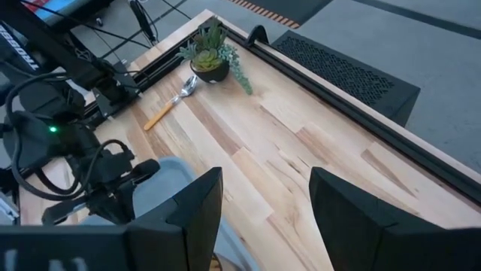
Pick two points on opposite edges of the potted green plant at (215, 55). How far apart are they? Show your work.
Real size ~ 20.6 cm
Edges: (195, 35), (252, 92)
Size in pixels = sqrt((252 - 195)**2 + (92 - 35)**2) = 81 px
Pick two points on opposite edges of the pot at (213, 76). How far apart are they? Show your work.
Real size ~ 8.8 cm
Edges: (194, 73), (229, 71)
Size in pixels = sqrt((229 - 194)**2 + (73 - 71)**2) = 35 px
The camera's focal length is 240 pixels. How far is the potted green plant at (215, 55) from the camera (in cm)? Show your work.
Distance from the camera = focal length * real size / size in pixels = 240 * 20.6 / 81 = 61.0 cm
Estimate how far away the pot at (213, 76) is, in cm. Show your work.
Distance from the camera = focal length * real size / size in pixels = 240 * 8.8 / 35 = 60.3 cm
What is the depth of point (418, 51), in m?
1.53
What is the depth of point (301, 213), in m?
0.41
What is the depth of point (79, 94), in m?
0.42
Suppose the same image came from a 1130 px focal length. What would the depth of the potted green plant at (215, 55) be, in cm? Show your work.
Distance from the camera = focal length * real size / size in pixels = 1130 * 20.6 / 81 = 287.4 cm
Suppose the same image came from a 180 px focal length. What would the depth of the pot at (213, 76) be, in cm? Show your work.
Distance from the camera = focal length * real size / size in pixels = 180 * 8.8 / 35 = 45.3 cm
